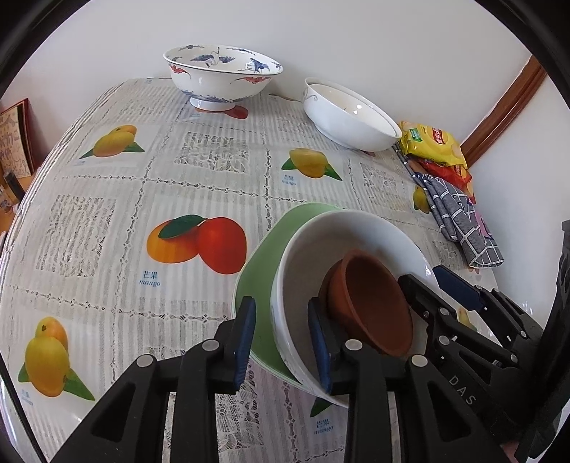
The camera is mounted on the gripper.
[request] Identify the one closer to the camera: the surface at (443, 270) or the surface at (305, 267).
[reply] The surface at (305, 267).
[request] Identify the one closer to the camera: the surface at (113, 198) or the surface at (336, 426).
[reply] The surface at (336, 426).
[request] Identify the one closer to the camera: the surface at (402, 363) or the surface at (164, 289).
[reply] The surface at (402, 363).
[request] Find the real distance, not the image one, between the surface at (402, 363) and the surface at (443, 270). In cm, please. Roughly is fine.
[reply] 13 cm.
